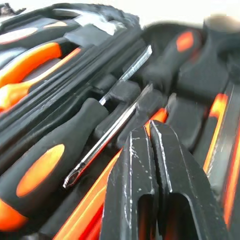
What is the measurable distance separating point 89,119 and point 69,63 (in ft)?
0.210

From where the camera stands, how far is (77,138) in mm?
110

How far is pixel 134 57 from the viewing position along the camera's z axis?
174mm

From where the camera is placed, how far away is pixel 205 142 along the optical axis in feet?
0.360

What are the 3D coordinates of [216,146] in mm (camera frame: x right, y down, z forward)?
(54, 15, 108)

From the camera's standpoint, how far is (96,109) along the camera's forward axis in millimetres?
126

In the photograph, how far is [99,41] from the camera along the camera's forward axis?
192 millimetres

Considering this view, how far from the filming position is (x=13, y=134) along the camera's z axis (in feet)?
0.345

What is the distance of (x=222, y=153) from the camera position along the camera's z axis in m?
0.104

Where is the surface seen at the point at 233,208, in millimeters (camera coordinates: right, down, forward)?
(51, 40, 84)

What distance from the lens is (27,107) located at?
120mm

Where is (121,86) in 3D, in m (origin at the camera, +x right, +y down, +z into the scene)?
(0.001, -0.024, 0.142)

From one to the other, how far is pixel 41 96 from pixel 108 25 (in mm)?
129

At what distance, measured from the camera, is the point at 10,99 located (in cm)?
12.8

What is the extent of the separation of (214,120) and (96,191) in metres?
0.083

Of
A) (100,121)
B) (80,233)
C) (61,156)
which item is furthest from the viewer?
(100,121)

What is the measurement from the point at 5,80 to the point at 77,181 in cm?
9.4

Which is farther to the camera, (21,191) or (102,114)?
(102,114)

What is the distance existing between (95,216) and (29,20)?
22.8 cm

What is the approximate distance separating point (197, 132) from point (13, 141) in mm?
101

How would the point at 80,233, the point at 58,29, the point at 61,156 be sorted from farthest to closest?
the point at 58,29
the point at 61,156
the point at 80,233

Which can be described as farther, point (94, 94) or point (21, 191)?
point (94, 94)

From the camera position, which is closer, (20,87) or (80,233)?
(80,233)
